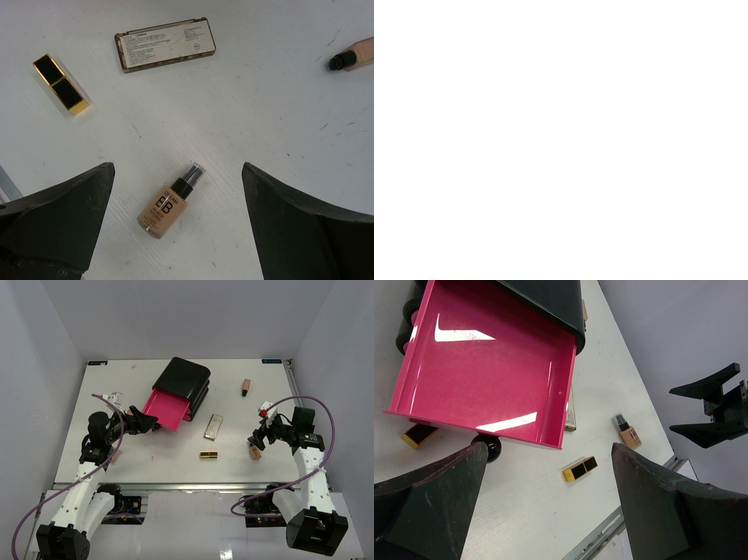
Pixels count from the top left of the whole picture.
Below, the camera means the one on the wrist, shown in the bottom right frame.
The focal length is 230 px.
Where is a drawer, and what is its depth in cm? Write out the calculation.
Pixel: (484, 374)
Endpoints: (409, 343), (572, 373)
Size in pixels = sqrt((572 - 409)^2 + (373 - 343)^2) = 166 px
Actual size ≈ 17.5 cm
Depth = focal length * actual size / size in pixels = 230 * 17.5 / 166 = 24.2 cm
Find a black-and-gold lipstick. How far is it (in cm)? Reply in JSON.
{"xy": [579, 469], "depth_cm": 42.8}
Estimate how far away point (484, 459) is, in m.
0.147
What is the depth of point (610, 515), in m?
0.475
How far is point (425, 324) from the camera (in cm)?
21.0
